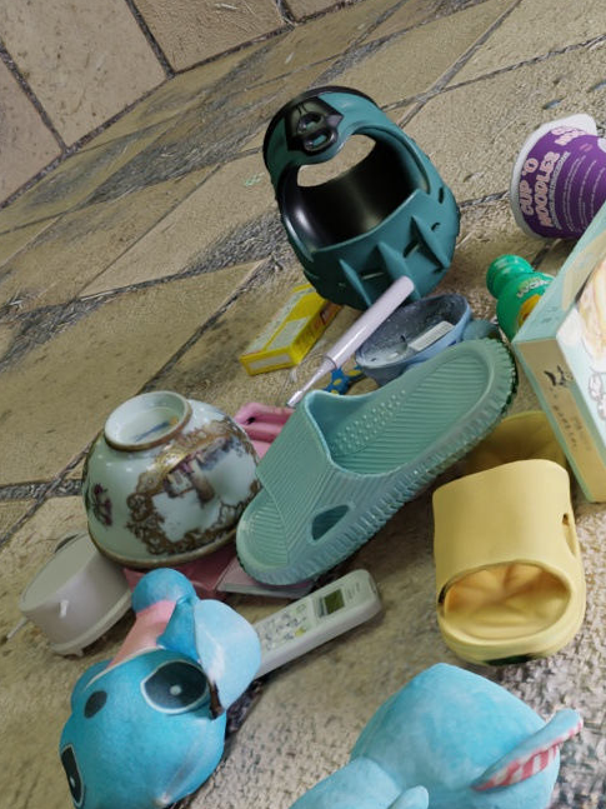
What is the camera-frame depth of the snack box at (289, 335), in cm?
131.6
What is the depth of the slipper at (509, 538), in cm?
78.7
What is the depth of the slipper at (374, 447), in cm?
84.8
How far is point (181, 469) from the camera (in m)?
0.902
